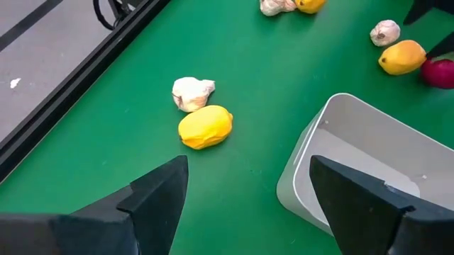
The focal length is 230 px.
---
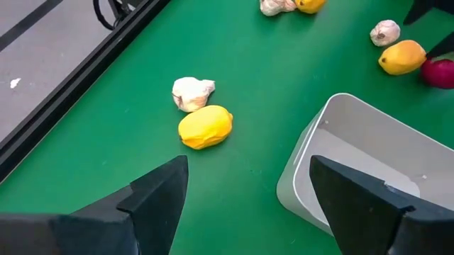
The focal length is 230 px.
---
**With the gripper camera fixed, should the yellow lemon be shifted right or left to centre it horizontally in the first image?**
Left

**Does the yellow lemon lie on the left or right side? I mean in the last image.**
Right

